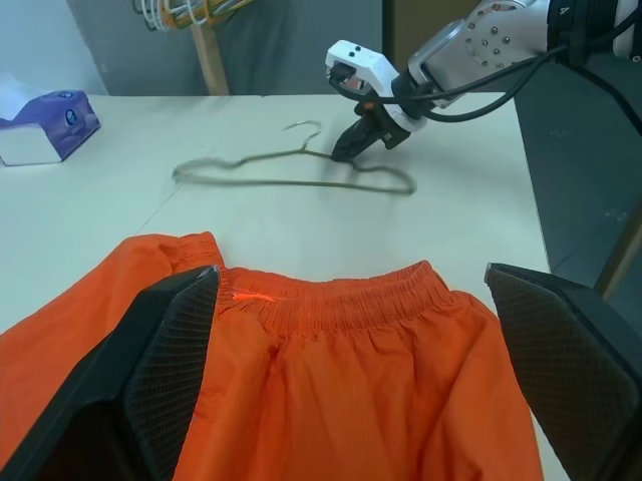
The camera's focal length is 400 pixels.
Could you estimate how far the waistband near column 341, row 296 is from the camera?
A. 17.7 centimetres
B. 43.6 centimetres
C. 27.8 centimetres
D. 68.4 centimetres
C. 27.8 centimetres
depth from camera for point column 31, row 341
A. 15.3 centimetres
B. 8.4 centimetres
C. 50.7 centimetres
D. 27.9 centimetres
D. 27.9 centimetres
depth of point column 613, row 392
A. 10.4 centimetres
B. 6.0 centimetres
B. 6.0 centimetres
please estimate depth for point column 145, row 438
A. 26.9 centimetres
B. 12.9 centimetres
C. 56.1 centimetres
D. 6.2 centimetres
D. 6.2 centimetres
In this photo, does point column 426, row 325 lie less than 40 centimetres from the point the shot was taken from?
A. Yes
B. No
A. Yes
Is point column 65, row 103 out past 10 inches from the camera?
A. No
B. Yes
B. Yes
